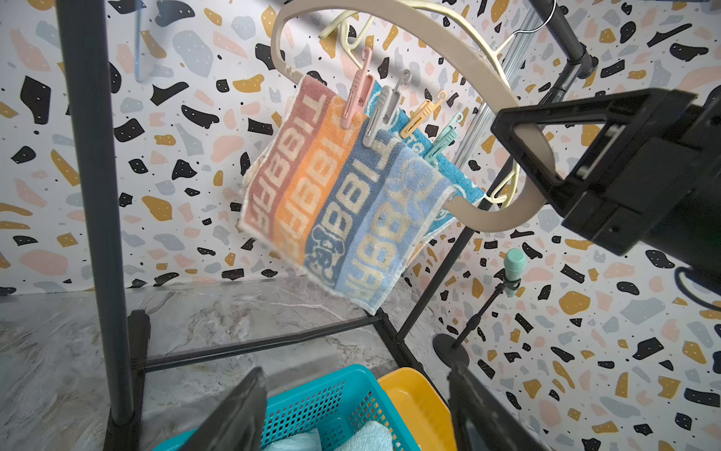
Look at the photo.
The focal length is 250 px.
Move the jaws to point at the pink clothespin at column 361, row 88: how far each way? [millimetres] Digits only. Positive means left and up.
(-6, 96)

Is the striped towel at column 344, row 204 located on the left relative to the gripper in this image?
yes

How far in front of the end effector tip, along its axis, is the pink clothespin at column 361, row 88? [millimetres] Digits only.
233

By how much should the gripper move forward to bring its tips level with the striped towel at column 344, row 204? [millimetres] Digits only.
214

